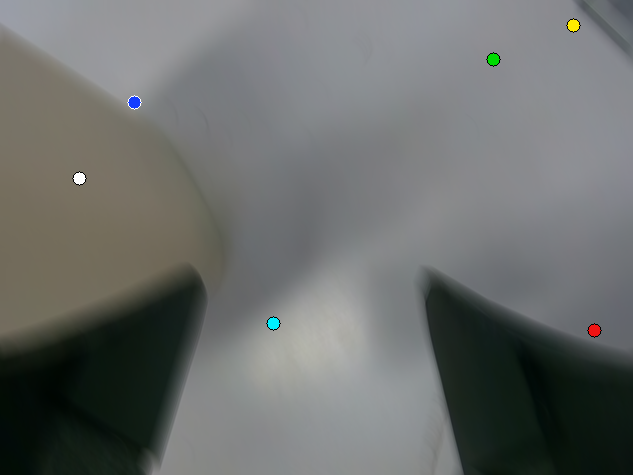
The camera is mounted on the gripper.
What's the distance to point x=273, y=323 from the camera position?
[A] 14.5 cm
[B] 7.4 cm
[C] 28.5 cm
C
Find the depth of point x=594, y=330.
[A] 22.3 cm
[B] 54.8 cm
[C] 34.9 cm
A
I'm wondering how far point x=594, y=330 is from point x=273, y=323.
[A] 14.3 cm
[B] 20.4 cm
B
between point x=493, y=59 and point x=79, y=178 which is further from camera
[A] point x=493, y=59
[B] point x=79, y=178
A
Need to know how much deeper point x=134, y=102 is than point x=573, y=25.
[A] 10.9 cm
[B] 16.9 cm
A
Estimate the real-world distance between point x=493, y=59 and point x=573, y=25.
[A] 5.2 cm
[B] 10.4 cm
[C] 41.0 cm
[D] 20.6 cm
A
